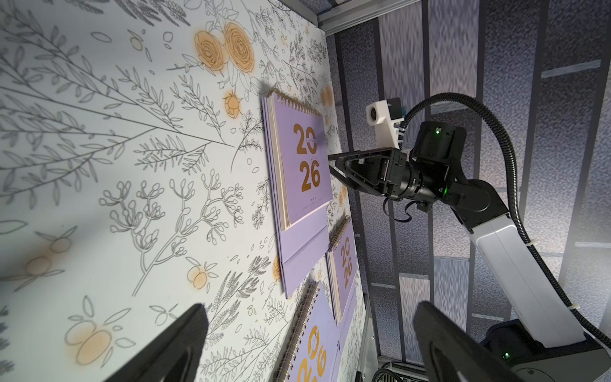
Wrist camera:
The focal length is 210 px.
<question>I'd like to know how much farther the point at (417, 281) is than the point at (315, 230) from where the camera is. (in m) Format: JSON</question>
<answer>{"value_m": 0.298}</answer>
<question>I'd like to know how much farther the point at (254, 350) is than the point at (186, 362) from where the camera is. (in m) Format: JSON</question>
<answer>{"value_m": 0.116}</answer>
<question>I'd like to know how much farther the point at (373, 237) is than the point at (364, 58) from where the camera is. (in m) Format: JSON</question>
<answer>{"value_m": 0.149}</answer>
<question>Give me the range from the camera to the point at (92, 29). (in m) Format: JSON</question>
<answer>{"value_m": 0.106}</answer>
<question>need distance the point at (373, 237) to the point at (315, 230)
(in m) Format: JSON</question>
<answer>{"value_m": 0.359}</answer>
